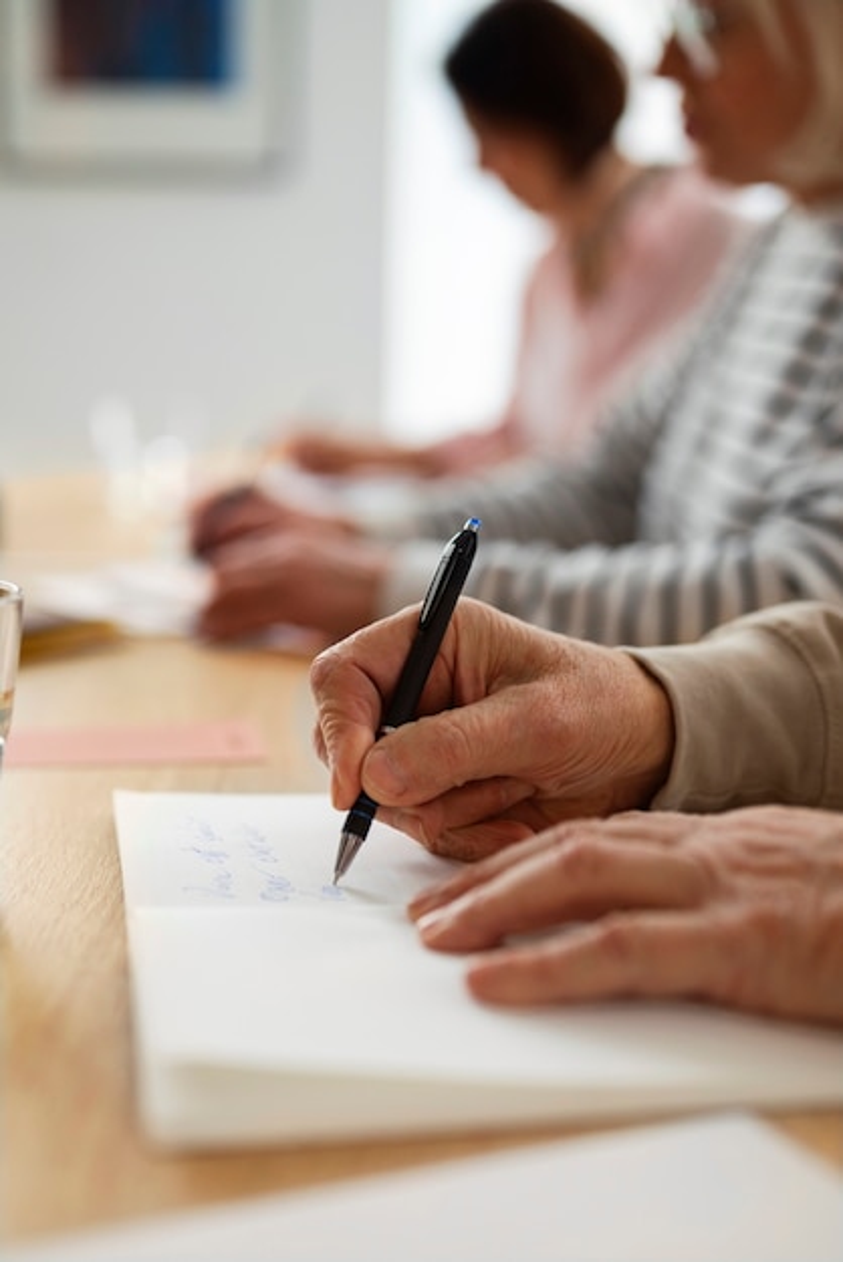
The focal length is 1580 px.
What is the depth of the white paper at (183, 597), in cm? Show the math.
Edge pixels: (25, 613), (320, 643)
Actual size ≈ 26.7 cm
Size in the image = √((320 - 25)² + (643 - 613)²) = 297 px
Depth = focal length × actual size / size in the image = 1580 × 26.7 / 297 = 142.0 cm
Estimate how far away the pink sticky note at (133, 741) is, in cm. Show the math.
Edge pixels: (6, 746), (260, 743)
Actual size ≈ 14.8 cm
Size in the image = √((260 - 6)² + (746 - 743)²) = 254 px
Depth = focal length × actual size / size in the image = 1580 × 14.8 / 254 = 92.1 cm
